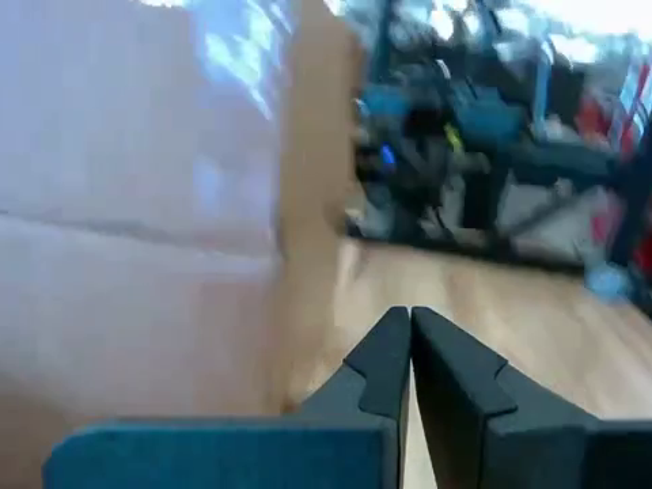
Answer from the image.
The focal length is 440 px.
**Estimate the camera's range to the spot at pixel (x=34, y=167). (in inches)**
about 7.3 inches

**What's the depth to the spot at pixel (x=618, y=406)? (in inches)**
about 13.8 inches

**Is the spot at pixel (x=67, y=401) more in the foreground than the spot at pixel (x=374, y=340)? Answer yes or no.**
no

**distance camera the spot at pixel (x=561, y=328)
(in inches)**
about 18.5 inches

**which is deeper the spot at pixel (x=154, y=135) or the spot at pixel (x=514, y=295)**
the spot at pixel (x=514, y=295)

